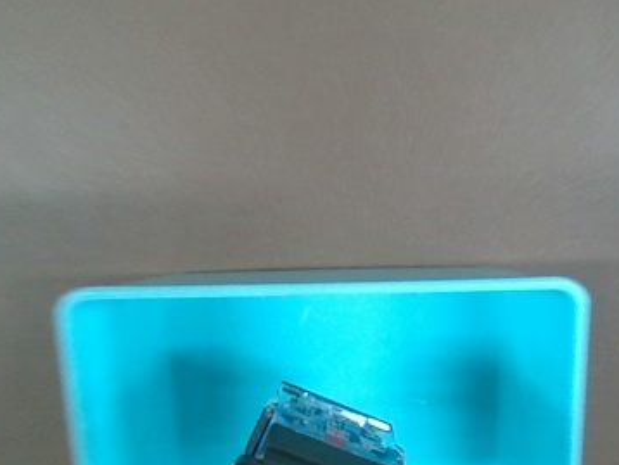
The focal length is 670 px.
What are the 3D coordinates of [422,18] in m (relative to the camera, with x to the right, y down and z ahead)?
(0.039, -0.074, 0.240)

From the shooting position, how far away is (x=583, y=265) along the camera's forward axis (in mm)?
244

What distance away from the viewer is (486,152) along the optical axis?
243 mm

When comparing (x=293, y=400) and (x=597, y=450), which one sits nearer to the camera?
(x=293, y=400)

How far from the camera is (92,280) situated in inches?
10.05

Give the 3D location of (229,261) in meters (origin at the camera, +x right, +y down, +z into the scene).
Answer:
(-0.030, 0.011, 0.252)

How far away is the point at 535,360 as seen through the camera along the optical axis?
211 millimetres

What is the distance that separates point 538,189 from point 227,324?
12.5 centimetres

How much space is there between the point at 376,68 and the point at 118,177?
10.1cm

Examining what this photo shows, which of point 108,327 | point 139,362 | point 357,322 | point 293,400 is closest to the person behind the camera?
point 293,400

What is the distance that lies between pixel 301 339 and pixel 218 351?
0.032m

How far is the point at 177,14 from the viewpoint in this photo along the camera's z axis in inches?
9.63

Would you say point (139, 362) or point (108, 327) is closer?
point (108, 327)

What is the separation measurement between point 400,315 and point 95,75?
139 millimetres

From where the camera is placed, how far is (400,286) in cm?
17.9

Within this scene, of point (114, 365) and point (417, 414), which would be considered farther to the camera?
point (417, 414)

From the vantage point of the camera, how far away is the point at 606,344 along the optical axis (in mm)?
246

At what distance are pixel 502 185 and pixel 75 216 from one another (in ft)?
0.515

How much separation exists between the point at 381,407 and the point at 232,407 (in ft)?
0.189

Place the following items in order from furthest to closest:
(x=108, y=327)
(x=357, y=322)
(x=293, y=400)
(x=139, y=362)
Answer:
(x=357, y=322) → (x=139, y=362) → (x=108, y=327) → (x=293, y=400)

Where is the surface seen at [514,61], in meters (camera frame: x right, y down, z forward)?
(0.072, -0.059, 0.239)

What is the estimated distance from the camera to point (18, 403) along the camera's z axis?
0.859ft

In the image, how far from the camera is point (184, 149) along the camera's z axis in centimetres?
24.9
